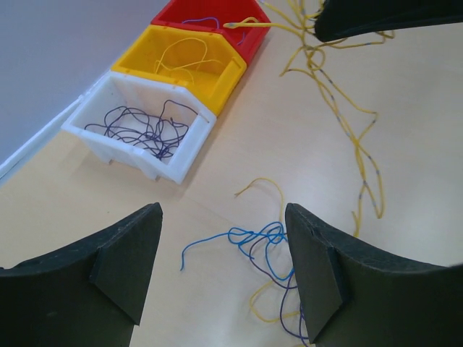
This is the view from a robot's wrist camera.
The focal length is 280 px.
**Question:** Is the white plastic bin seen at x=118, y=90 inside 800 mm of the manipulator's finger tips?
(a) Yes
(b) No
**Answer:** a

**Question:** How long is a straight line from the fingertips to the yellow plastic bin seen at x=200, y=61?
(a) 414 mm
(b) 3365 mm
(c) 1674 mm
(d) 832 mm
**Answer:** a

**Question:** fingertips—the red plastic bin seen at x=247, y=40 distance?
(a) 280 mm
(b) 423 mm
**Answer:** b

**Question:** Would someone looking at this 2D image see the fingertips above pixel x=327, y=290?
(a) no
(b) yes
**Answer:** b

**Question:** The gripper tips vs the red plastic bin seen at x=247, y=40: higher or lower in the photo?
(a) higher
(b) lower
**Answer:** b

